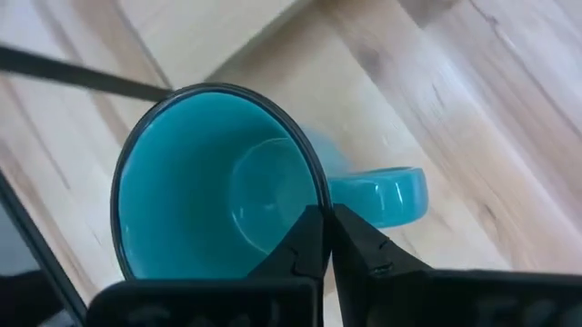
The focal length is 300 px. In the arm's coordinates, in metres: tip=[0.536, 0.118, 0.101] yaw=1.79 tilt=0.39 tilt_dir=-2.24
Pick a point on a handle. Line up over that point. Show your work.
Handle: pixel (386, 196)
Going straight down, the gripper lands at: (343, 182)
Error right in the image: about 0.024 m
Error up in the image: about 0.007 m, after correcting for the viewing angle (in raw pixels, the point is below the landing spot)
Image right, in the arm's axes = (cos(yaw), sin(yaw)) = (cos(1.79), sin(1.79)) = (-0.217, 0.976)
Image up, in the arm's axes = (-sin(yaw), cos(yaw)) = (-0.976, -0.217)
Move = error right * image right + error up * image up = 0.024 * (-0.217, 0.976) + 0.007 * (-0.976, -0.217) = (-0.012, 0.022) m
Target = tip + move = (0.536, 0.118) + (-0.012, 0.022) = (0.524, 0.140) m
Length of the move = sqrt((-0.012)^2 + 0.022^2) = 0.025 m
Lined up to begin with (within 0.02 m)? 0.025 >= 0.02, so no
